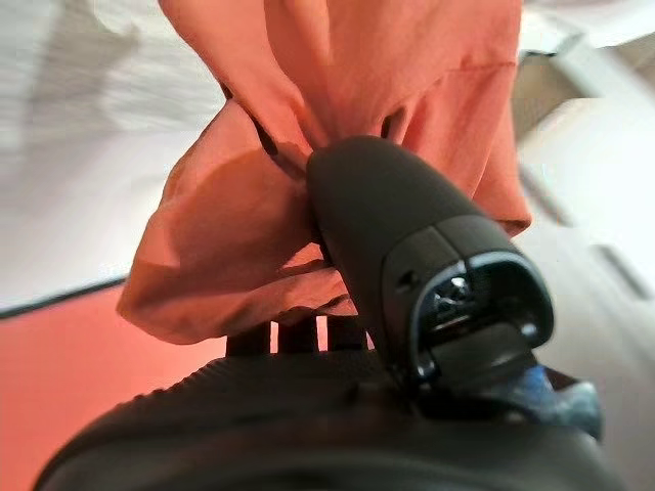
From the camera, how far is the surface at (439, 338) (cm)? 5 centimetres from the camera.
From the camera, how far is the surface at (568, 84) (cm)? 181 centimetres from the camera.
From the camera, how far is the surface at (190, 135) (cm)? 121 centimetres from the camera.
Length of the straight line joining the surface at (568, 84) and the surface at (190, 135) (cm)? They're about 208 centimetres apart.
